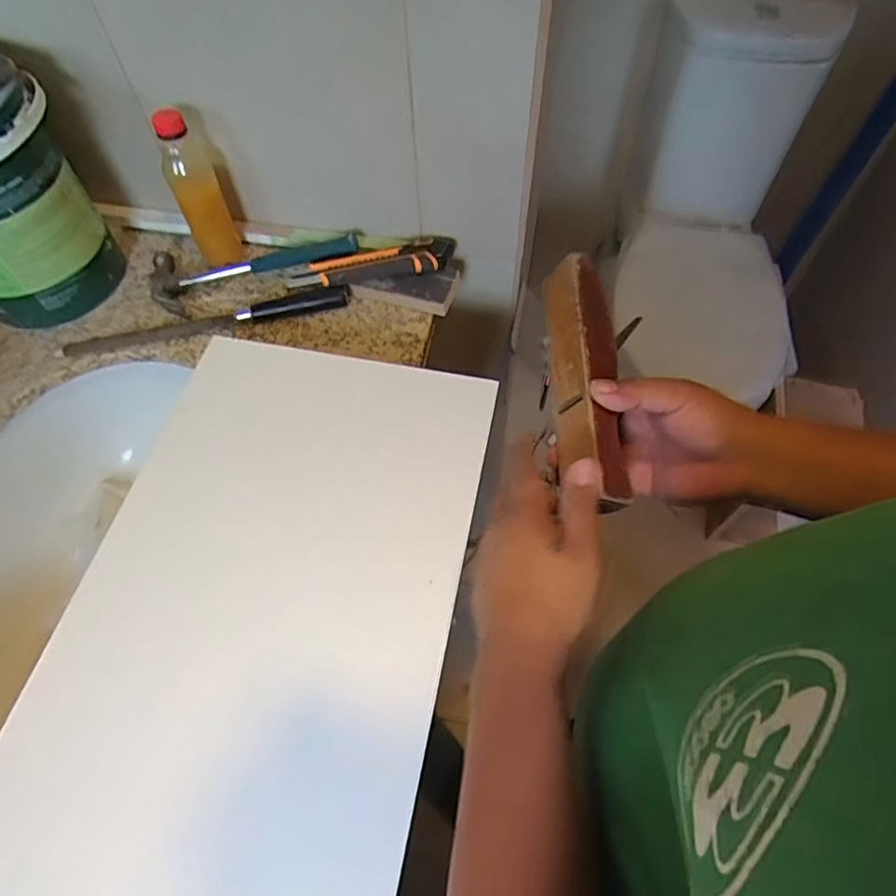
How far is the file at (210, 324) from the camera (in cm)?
67.1
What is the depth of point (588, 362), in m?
0.412
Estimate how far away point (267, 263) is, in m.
0.693
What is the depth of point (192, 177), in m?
0.645
